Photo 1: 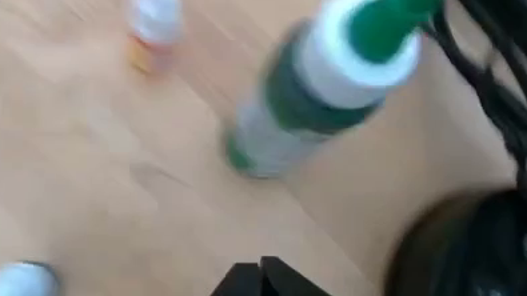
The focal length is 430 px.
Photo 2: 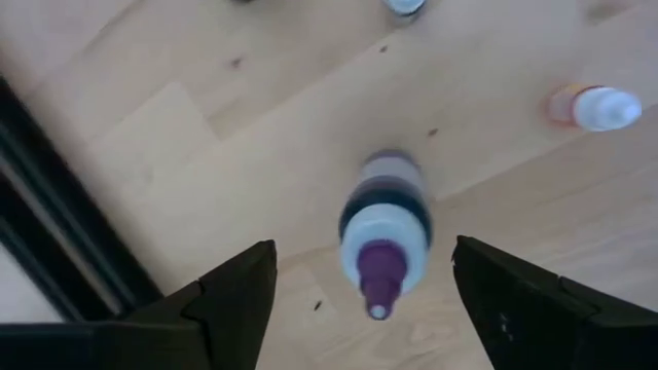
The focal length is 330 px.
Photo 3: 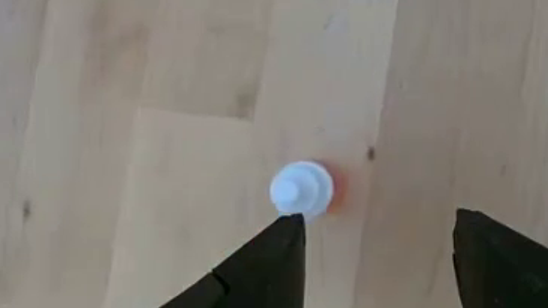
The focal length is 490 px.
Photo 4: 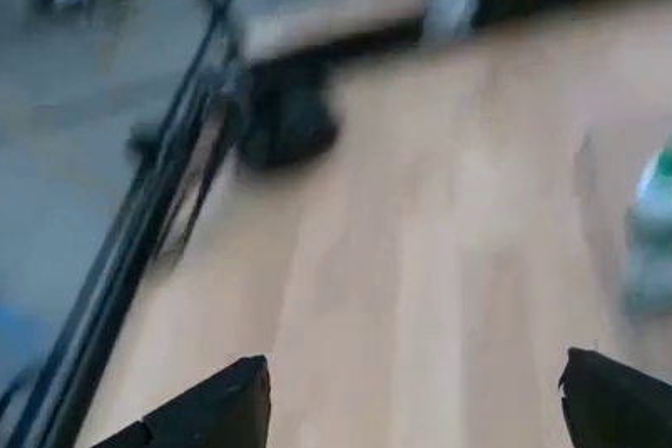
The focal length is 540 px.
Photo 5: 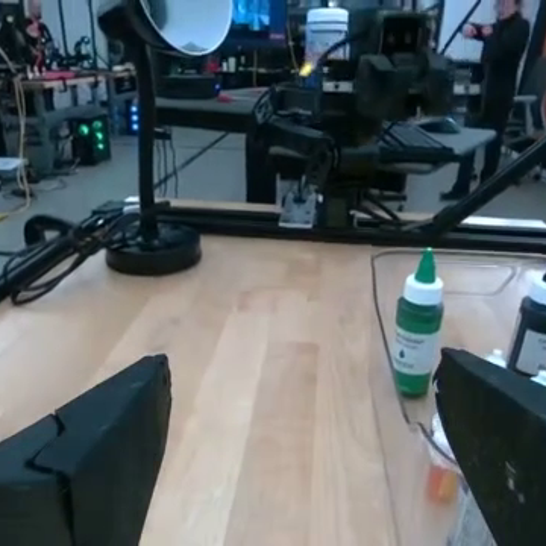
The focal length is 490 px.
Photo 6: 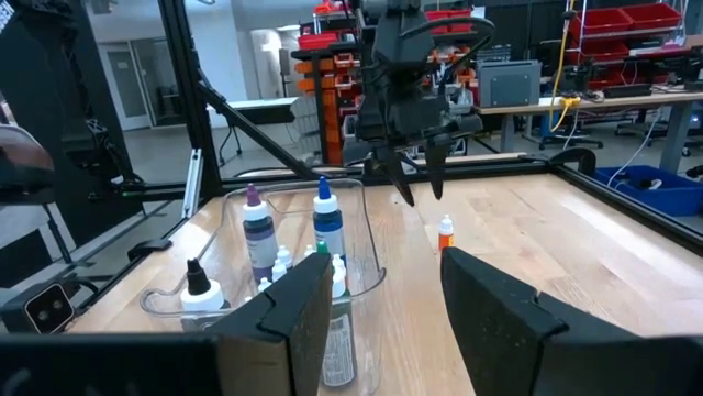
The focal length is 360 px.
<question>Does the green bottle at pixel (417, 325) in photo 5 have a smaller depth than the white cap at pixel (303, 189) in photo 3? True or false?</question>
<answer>false</answer>
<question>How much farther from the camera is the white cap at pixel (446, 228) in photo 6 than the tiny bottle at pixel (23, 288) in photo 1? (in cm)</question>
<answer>34.0</answer>
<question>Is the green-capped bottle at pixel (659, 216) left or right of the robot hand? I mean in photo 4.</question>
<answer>right</answer>
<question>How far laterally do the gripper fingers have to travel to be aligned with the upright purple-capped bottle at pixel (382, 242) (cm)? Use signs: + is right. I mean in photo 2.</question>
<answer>+0.8</answer>
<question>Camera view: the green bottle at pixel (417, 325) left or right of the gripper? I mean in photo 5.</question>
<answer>right</answer>
